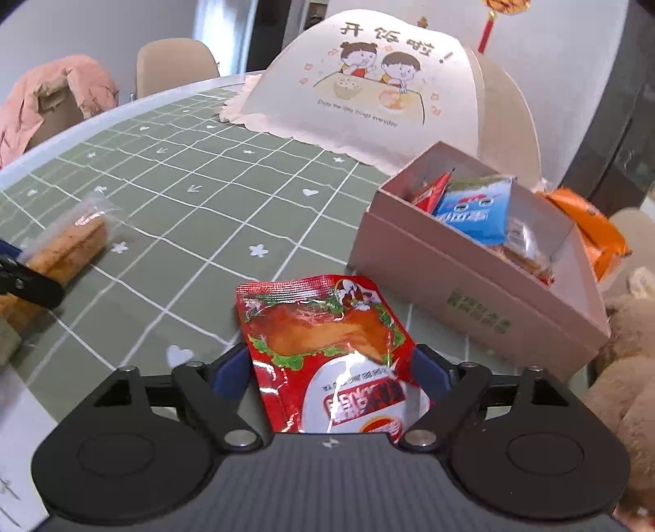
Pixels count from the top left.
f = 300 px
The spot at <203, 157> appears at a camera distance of 12.2 in.
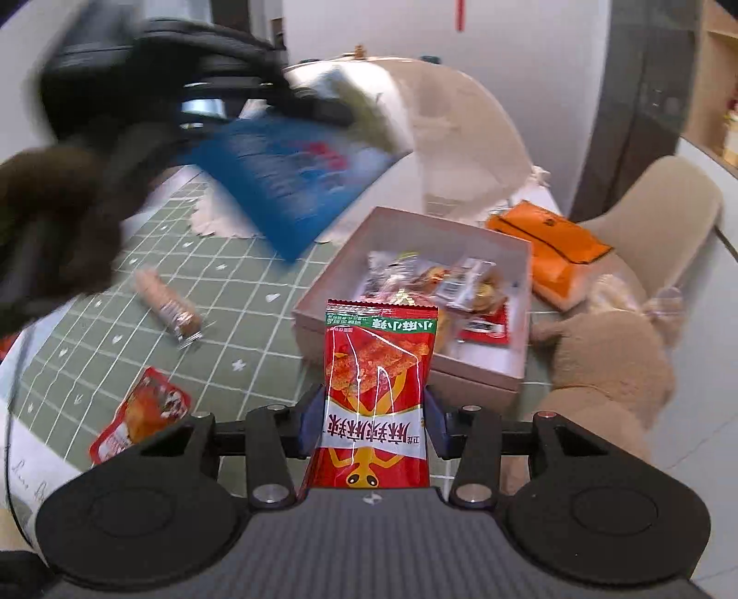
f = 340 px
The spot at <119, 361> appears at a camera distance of 13.0 in.
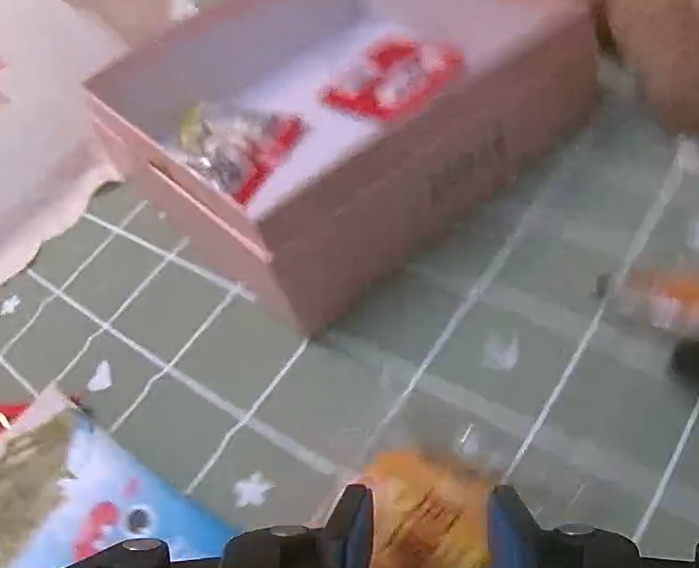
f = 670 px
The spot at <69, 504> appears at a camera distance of 8.9 in.
